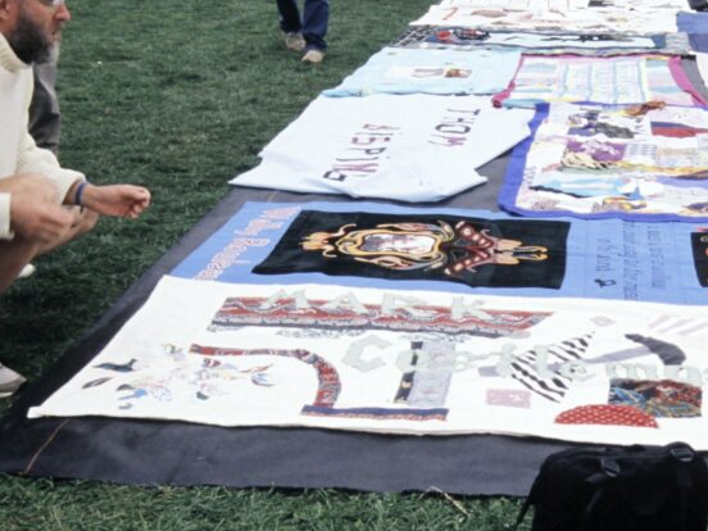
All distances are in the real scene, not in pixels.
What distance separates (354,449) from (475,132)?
3027 millimetres

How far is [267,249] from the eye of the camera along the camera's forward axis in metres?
4.24

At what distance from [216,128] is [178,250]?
1.82 metres

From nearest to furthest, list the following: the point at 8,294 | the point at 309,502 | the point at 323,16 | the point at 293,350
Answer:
the point at 309,502
the point at 293,350
the point at 8,294
the point at 323,16

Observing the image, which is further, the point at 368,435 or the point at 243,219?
the point at 243,219

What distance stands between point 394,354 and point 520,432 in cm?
58

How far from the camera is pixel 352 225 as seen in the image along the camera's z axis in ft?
14.6

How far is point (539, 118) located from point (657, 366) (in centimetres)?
295

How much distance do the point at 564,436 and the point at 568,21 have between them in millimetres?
6556

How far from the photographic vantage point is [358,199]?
4789mm

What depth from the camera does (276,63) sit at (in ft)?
24.4

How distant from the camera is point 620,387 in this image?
122 inches

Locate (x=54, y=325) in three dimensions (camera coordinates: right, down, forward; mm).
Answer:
(-998, 194, 3811)

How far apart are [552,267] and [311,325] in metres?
0.98

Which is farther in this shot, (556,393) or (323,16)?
(323,16)

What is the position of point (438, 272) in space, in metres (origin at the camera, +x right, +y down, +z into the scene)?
(0.31, 0.03, 3.97)

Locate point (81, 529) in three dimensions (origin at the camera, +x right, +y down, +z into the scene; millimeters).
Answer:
(-637, 622, 2714)

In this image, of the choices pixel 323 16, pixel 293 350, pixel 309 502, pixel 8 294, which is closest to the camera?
pixel 309 502

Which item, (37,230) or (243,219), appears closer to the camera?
(37,230)

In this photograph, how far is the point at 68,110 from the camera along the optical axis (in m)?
6.38

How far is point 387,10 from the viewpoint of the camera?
30.2 feet

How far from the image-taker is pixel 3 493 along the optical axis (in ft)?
9.46

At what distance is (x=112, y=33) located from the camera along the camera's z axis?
8.55 meters
